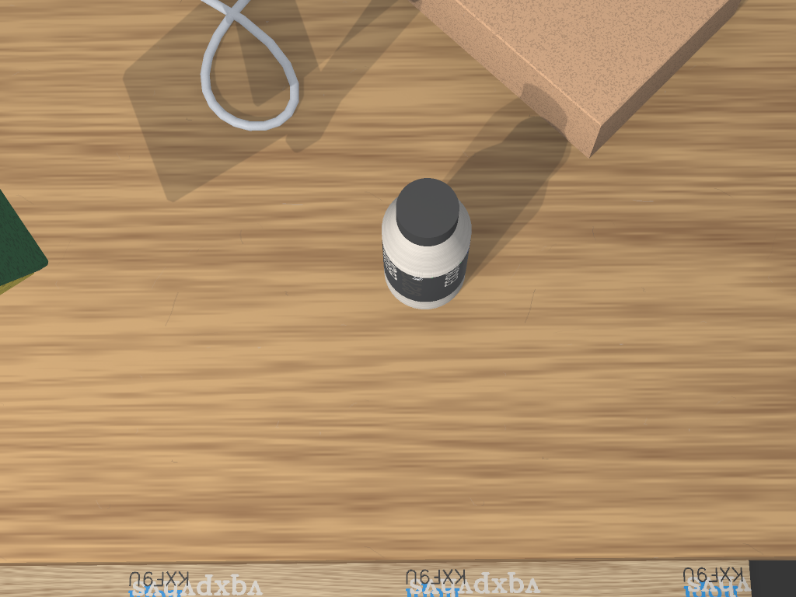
Along the camera's viewing axis, the bottle at (426, 244) is 23.1in out.
From the lens, the point at (680, 40) is about 26.1in away.
The straight-line distance between the bottle at (426, 244) and the point at (246, 22) is 8.3in.
